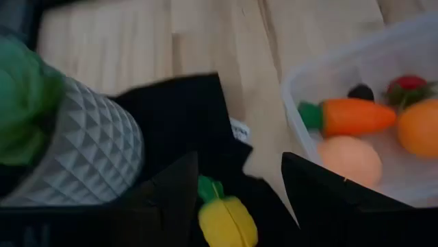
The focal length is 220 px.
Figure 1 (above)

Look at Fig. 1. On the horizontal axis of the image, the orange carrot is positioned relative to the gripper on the right.
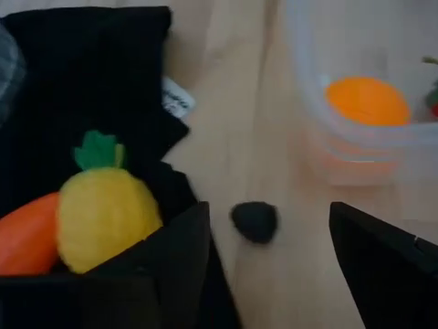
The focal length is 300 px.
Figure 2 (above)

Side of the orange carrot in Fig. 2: left.
